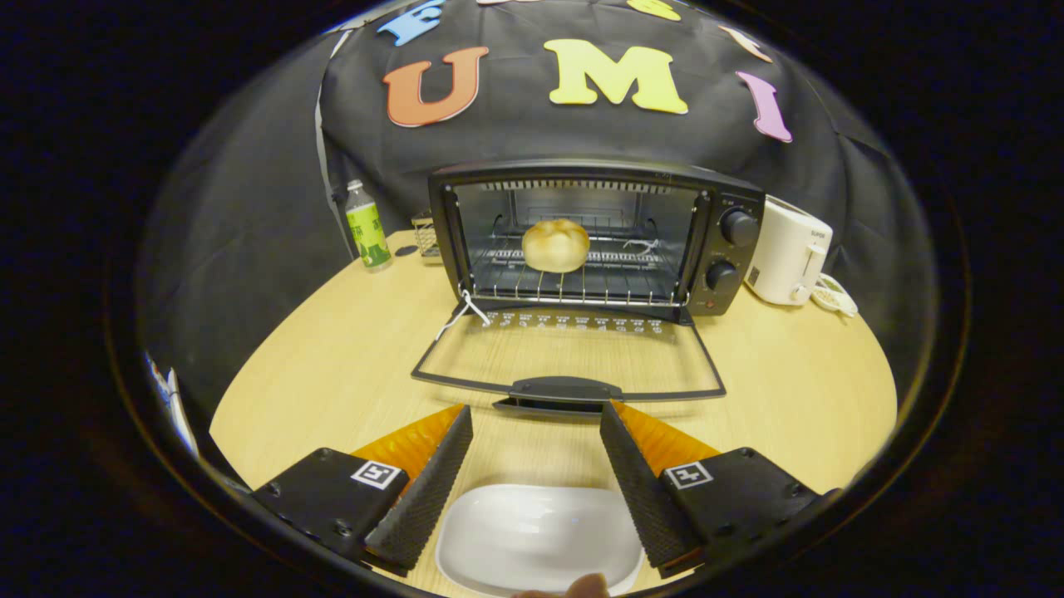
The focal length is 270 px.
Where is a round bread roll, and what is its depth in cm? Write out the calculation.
Location: (555, 244)
Opposite edges: (521, 246), (589, 246)
Apparent span = 589 - 521 = 68 px
True span ≈ 7.2 cm
Distance from the camera = focal length × true span / apparent span = 270 × 7.2 / 68 = 28.6 cm
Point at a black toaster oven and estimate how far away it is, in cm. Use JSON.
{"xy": [715, 241], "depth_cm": 21.3}
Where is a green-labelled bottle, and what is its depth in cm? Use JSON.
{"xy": [367, 226], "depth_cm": 39.6}
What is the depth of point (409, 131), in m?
0.496
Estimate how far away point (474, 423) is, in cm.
20.4
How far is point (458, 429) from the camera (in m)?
0.116
